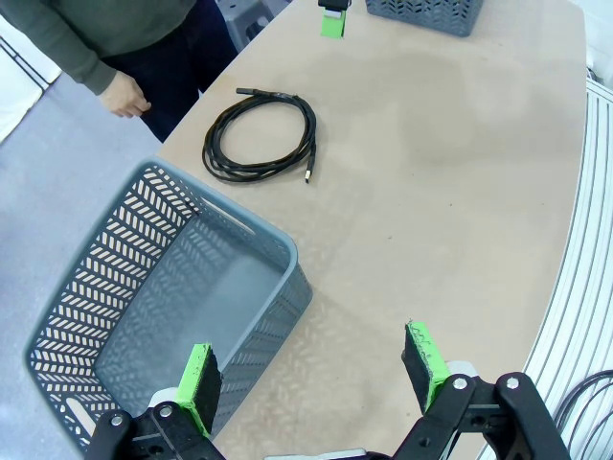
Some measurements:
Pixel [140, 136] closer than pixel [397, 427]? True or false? false
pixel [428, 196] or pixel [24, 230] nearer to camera pixel [428, 196]
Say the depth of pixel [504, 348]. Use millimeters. 322
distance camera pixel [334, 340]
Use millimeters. 367
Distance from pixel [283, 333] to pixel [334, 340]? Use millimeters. 57
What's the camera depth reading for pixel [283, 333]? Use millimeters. 357
